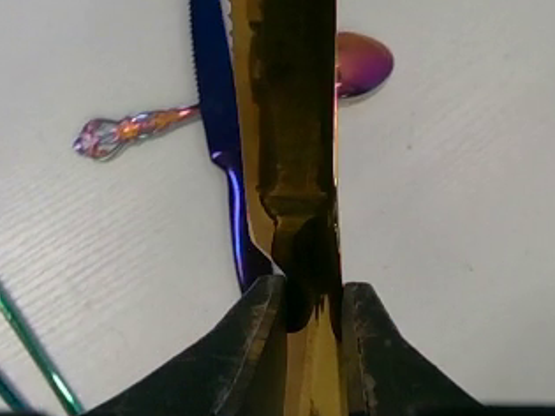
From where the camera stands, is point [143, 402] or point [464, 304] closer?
point [143, 402]

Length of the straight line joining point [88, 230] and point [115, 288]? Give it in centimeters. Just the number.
3.0

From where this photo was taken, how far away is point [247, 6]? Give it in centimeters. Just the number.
12.5

